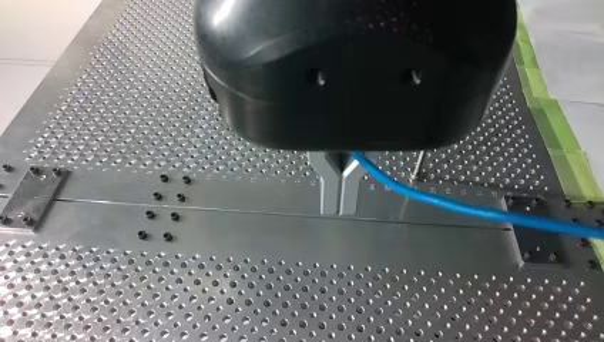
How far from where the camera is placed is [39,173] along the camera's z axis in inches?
22.57

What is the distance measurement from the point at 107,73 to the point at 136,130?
6.26 inches

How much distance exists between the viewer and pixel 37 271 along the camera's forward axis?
0.488 m

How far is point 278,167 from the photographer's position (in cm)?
59.4

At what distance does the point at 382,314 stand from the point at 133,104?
1.593 feet

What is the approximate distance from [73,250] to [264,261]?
222mm

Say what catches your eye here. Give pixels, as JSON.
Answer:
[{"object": "blue cable", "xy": [456, 207]}]

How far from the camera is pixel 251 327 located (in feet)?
1.472

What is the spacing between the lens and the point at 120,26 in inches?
32.17

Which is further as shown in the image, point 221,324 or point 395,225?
point 395,225

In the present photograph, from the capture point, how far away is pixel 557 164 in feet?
1.996

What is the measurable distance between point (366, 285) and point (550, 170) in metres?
0.322

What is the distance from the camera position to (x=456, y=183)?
1.913ft

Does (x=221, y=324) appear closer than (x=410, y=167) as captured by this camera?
Yes

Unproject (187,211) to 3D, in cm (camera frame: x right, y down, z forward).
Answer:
(-15.0, 3.4, 54.3)

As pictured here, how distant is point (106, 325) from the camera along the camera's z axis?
0.448 metres

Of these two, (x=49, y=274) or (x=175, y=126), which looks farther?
(x=175, y=126)

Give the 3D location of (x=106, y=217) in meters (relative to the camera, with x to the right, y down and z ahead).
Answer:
(-0.247, 0.040, 0.535)
